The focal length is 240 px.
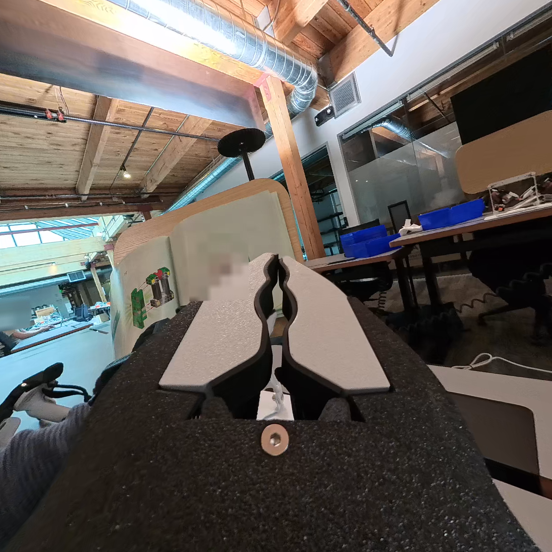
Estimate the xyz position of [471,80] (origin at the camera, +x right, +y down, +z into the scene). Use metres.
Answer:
(2.249, -2.246, 2.720)

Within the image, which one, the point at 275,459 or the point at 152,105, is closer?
the point at 275,459

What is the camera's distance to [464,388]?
13.30 inches

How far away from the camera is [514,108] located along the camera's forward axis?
37.33 inches

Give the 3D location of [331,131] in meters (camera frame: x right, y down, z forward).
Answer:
(0.860, -2.216, 3.657)

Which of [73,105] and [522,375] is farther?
[73,105]

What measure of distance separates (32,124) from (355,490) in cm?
495.2

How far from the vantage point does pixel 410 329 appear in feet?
5.603

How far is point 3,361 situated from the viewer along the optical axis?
1516mm

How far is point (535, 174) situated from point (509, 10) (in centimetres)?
270.0

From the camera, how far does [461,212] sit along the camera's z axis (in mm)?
1372

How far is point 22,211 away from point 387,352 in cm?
676.2

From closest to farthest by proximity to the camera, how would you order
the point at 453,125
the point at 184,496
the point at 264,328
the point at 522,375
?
the point at 184,496, the point at 264,328, the point at 522,375, the point at 453,125

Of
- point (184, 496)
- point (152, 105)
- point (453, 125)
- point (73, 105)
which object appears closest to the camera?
point (184, 496)

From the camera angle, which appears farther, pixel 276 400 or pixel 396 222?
pixel 396 222

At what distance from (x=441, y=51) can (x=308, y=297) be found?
13.148 ft

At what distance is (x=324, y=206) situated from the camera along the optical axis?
4526mm

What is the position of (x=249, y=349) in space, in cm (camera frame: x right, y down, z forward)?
(-0.8, 2.3, 7.3)

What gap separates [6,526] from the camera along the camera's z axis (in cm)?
22.4

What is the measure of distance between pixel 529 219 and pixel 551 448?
47.06 inches

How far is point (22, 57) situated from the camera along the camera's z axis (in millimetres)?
1432

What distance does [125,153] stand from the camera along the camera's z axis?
4431 mm

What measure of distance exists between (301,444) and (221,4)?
3538 millimetres
